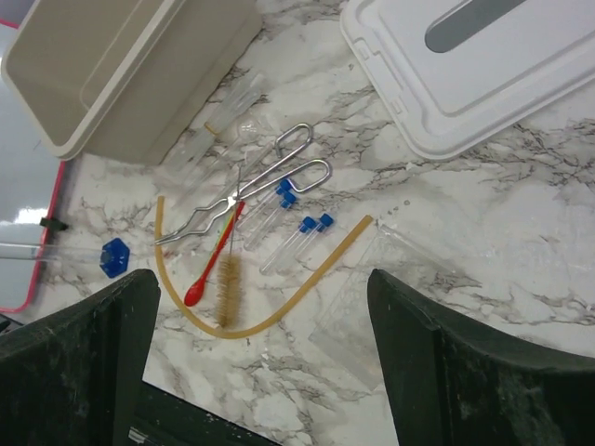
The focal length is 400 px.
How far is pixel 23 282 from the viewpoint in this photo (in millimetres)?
594

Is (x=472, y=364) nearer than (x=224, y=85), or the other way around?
(x=472, y=364)

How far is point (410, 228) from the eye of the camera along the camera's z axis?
40.0 centimetres

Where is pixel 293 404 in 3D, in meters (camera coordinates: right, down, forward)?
(-0.005, 0.192, 0.423)

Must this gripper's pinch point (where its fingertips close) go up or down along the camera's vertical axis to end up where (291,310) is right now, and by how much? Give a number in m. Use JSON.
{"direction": "down", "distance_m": 0.076}

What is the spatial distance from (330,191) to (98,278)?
36.8 centimetres

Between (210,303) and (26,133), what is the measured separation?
38.7 centimetres

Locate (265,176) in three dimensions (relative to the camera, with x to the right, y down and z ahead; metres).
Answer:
(-0.039, -0.055, 0.476)

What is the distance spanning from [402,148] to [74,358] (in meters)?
0.378

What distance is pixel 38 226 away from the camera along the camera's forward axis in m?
0.593

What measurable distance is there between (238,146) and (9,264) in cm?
40.7

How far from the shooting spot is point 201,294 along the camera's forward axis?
0.486 metres

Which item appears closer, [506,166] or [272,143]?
[506,166]

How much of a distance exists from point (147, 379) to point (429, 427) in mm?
498

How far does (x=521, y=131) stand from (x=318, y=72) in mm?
220

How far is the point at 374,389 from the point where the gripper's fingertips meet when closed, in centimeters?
29.5

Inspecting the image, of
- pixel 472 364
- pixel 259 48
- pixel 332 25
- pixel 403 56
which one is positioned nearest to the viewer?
pixel 472 364

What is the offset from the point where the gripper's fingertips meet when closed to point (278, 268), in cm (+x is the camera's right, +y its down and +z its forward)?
(-0.8, 3.1, 30.3)

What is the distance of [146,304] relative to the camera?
0.133 meters

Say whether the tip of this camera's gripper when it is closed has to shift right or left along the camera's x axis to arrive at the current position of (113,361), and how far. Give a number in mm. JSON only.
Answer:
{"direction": "left", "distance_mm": 36}

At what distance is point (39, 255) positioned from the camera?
0.598 metres

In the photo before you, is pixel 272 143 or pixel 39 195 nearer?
pixel 272 143

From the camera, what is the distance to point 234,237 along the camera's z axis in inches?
18.95

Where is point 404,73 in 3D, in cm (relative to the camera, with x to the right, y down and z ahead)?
(10.7, -15.0, 41.0)

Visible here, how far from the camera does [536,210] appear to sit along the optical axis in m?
0.358

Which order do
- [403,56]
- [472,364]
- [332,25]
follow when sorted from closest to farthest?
1. [472,364]
2. [403,56]
3. [332,25]

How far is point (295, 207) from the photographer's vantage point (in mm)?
454
